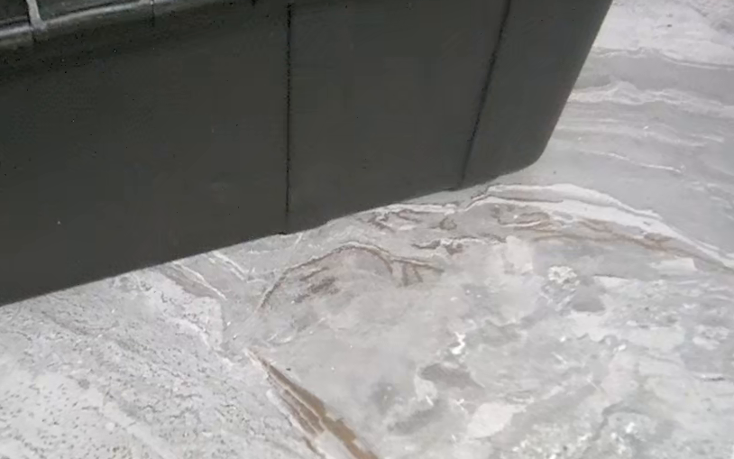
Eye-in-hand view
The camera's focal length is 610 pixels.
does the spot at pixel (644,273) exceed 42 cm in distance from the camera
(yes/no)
No
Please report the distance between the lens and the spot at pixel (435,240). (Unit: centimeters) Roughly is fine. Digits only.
24
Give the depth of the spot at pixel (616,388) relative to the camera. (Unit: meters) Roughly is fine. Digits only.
0.20
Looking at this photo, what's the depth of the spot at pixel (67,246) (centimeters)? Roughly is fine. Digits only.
19
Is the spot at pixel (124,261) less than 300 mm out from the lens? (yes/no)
Yes
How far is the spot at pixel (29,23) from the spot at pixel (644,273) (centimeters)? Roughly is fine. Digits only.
21
